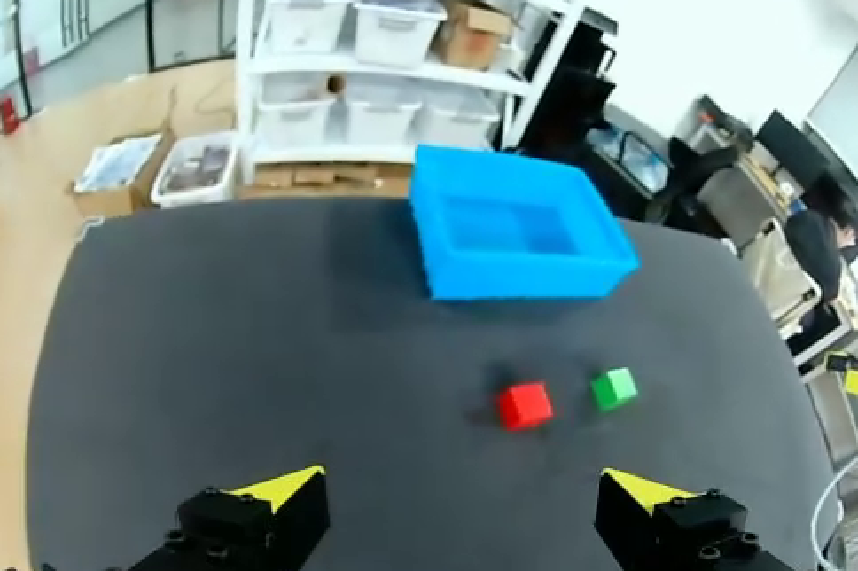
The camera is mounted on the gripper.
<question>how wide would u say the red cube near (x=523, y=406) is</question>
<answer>around 0.041 meters</answer>
